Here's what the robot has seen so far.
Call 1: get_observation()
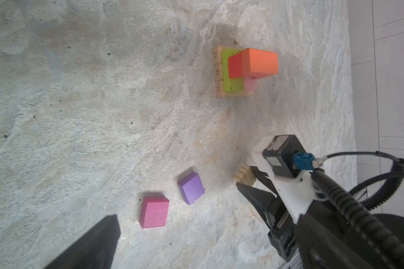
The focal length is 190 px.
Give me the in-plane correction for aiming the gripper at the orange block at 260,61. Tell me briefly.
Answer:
About 3.1in right and 1.3in up.
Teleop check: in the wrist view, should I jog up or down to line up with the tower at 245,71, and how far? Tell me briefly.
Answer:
Should be 0.8in up.
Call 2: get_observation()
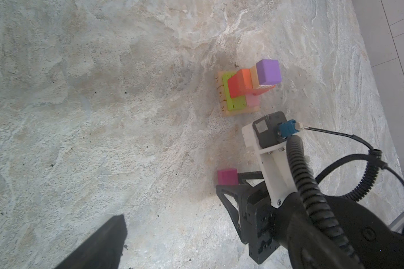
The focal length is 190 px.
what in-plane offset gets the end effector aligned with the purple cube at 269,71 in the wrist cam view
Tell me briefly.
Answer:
Slide 3.5in right and 0.8in up.
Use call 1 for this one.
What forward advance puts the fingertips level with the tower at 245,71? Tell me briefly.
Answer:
8.0in more.
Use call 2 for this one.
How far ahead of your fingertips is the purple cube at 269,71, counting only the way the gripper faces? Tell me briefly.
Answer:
Something like 7.8in.
